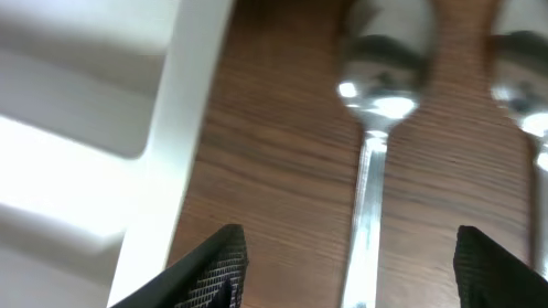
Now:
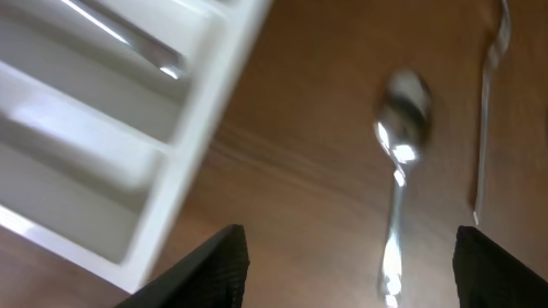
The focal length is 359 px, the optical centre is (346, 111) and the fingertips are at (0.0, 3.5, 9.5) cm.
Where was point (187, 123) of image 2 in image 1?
[164, 108]
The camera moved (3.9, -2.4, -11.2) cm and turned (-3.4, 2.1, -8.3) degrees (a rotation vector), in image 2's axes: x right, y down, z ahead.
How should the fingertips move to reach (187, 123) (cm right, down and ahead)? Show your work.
Match in image 1: (164, 108)
Lens distortion: small
With the camera's turn undone = (164, 108) rotated by (3.4, -2.1, 8.3) degrees = (150, 59)
Shift in y = 59 - 123 = -64 px
Pixels from centre = 59 - 111 = -52 px
Depth = (focal length * move down - pixels from centre * move ahead) / shift = (359 * (-2.4) - (-52) * (-11.2)) / (-64) = (-861.6 - 582.4) / (-64) = -1444 / (-64) = 22.6 cm
Right of the camera = (x - centre x) * depth / focal length = (187 - 346) * 22.6 / 359 = -10.0 cm
Down from the camera = (y - centre y) * depth / focal length = (123 - 111) * 22.6 / 359 = 0.8 cm
From the fingertips = (right, down, depth) - fingertips = (-10.0, 0.8, 22.6) - (0.0, 3.5, 9.5) = (-10.0, -2.7, 13.1) cm
Between the fingers? no
